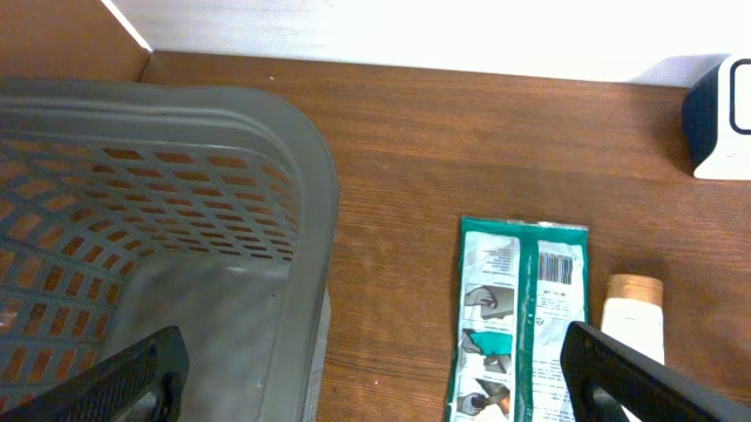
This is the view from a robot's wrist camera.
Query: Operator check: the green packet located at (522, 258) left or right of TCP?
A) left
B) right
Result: B
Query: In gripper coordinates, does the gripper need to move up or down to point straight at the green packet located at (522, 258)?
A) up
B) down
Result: B
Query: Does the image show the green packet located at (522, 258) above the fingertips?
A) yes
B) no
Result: A
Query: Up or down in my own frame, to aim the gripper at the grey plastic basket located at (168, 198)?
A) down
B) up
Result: A
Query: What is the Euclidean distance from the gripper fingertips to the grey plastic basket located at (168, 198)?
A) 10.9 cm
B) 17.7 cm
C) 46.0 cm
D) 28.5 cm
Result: D
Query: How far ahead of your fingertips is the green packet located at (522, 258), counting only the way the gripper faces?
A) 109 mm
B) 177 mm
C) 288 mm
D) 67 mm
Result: C
